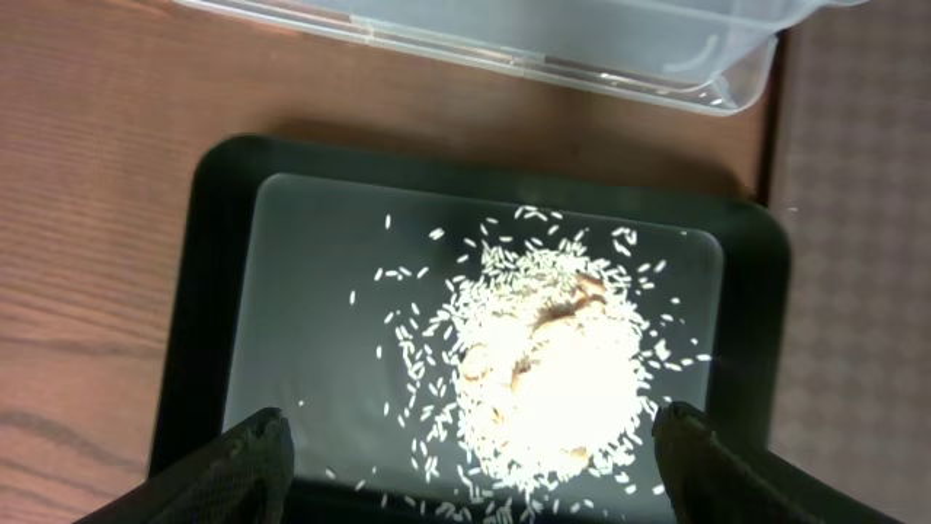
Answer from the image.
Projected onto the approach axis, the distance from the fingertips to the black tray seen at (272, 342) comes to 5 inches.
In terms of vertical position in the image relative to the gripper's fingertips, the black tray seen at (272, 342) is further up.
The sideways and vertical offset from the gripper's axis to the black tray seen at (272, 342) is 4 inches left and 3 inches down.
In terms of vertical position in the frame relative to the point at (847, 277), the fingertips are further down.
